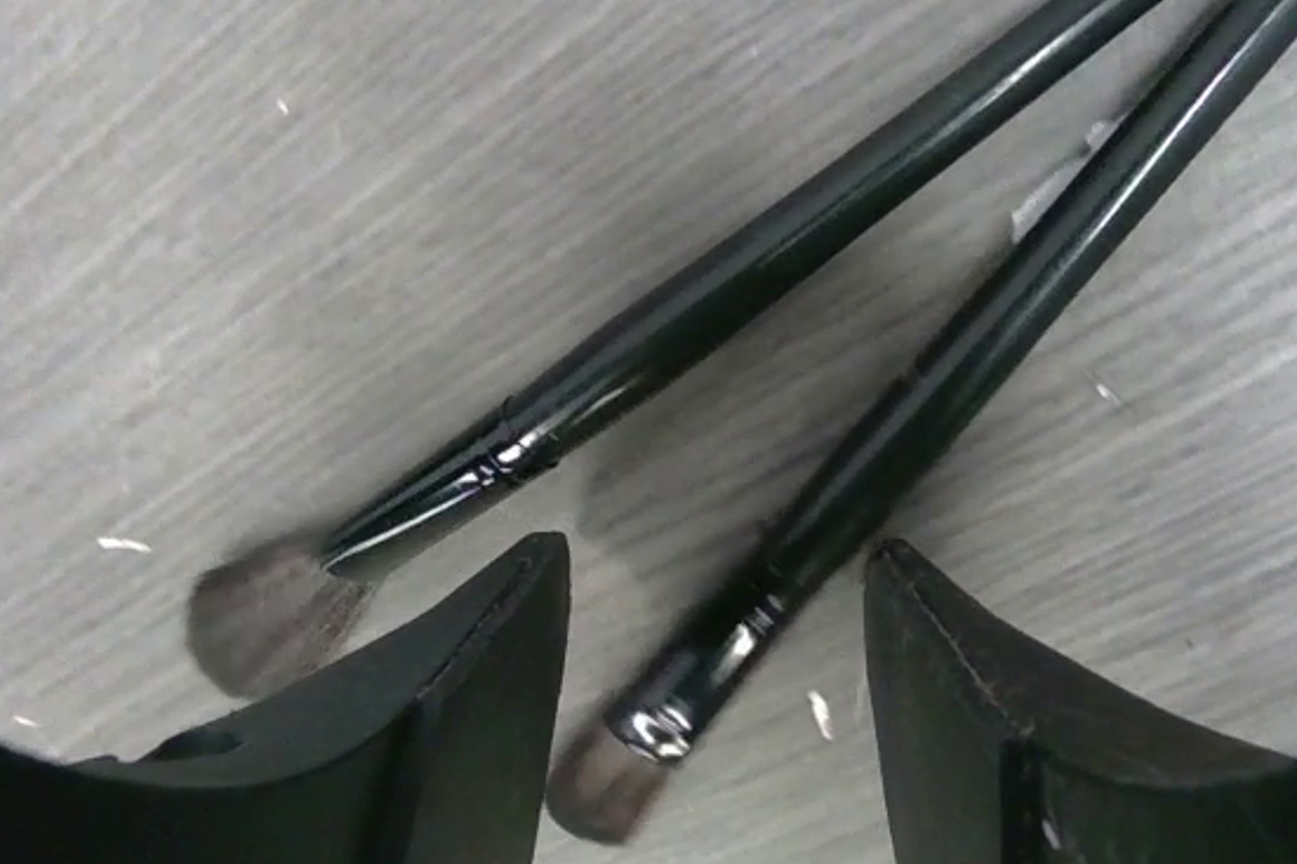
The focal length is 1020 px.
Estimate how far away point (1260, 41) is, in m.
0.117
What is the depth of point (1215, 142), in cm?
12.5
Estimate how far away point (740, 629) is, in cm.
15.3
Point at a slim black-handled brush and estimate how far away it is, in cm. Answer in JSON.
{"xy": [608, 780], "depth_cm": 16.7}
